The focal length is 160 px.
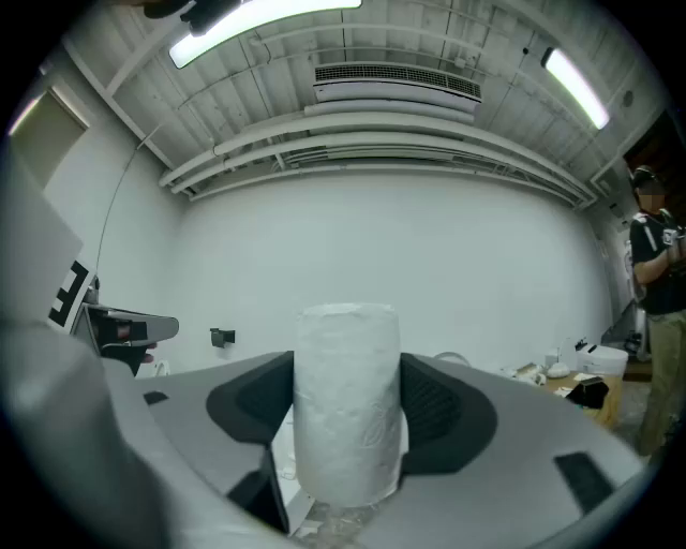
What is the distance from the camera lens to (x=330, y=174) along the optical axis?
1.429 meters

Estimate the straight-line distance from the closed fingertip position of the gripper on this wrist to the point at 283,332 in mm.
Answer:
1150

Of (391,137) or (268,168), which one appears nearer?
(391,137)

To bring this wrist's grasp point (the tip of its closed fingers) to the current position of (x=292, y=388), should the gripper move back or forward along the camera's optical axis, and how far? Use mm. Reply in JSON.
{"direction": "back", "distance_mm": 27}

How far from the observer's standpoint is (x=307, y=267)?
1.211 meters

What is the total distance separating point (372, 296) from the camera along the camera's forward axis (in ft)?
3.662

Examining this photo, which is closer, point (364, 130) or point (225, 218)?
point (364, 130)

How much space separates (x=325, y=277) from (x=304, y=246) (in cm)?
31.3

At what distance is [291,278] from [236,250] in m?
0.646

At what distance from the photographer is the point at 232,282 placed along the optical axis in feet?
4.056

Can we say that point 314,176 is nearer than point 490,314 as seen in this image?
No

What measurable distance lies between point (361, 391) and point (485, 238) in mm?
1672

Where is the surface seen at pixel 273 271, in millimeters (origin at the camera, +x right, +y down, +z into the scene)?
(-571, -13, 1226)

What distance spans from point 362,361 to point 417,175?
1.763 metres

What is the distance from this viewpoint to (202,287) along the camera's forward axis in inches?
49.43

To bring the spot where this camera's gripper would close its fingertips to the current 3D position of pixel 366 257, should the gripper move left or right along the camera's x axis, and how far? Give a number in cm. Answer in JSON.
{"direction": "right", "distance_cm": 16.0}

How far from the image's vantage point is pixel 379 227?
4.098 ft

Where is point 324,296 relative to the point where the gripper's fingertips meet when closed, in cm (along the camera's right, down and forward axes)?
(-14.5, 11.2, 103.6)

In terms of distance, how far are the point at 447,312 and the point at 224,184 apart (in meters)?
2.557

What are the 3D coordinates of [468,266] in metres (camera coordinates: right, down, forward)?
(0.982, -0.055, 1.107)

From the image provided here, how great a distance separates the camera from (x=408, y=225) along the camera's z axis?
1.235 meters

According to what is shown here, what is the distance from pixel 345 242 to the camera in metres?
1.237

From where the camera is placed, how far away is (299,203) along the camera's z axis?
1.378m

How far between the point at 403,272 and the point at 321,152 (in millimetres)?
1292

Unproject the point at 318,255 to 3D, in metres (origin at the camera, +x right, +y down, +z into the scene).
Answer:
(-0.205, -0.136, 1.229)
